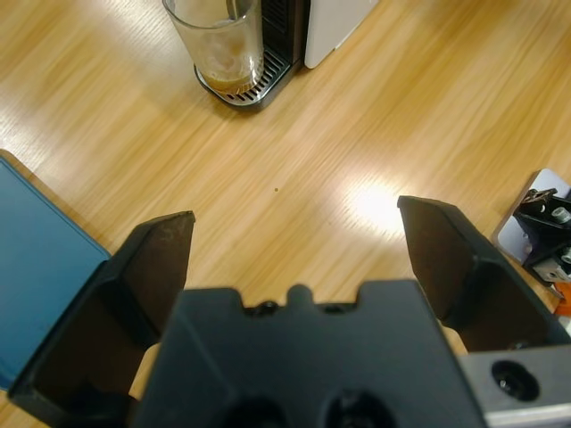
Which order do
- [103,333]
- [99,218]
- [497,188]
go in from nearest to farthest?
[103,333] < [99,218] < [497,188]

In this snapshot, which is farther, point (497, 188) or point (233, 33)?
point (497, 188)

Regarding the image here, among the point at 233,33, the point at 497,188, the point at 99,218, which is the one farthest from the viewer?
the point at 497,188

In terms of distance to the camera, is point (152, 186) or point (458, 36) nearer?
point (152, 186)

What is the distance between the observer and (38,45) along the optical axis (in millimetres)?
288

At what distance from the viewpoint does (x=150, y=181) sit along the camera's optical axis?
282mm

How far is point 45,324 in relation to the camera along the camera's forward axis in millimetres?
263

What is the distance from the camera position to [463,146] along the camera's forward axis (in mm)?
302

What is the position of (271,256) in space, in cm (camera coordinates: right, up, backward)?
(-2.1, -2.7, -28.1)

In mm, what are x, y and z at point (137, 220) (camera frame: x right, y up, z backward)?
(-161, 11, -278)

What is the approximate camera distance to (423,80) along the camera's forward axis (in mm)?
307

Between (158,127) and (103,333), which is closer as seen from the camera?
(103,333)

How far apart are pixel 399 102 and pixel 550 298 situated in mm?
275

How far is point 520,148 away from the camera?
30.5 centimetres

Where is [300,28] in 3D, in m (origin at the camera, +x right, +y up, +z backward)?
(0.008, 0.182, -0.237)

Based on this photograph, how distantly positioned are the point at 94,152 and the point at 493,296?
1.161 ft

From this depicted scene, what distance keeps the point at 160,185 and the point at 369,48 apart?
0.932 feet

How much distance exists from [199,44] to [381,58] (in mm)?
212

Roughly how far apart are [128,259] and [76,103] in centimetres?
31.6

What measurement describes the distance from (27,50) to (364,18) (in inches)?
15.45

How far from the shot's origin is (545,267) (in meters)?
0.269

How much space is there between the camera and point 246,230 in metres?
0.282

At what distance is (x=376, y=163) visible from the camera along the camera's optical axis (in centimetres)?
29.5
